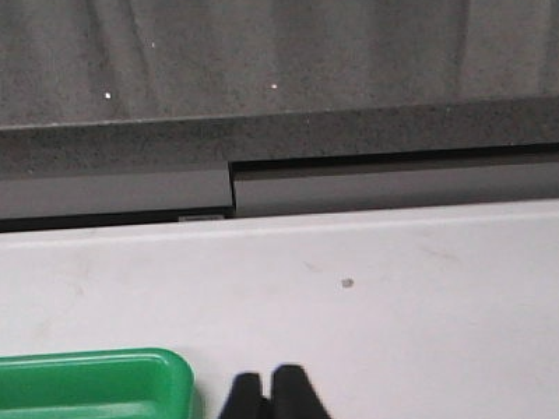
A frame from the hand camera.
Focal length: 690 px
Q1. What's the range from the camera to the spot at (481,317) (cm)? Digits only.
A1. 46.2

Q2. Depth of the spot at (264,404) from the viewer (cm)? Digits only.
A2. 9.8

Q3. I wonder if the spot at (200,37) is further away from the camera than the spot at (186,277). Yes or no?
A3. yes

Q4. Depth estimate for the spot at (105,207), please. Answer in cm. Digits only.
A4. 57.7

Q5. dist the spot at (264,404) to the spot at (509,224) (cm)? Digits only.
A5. 48.8

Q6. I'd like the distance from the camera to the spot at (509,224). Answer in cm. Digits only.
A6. 55.0

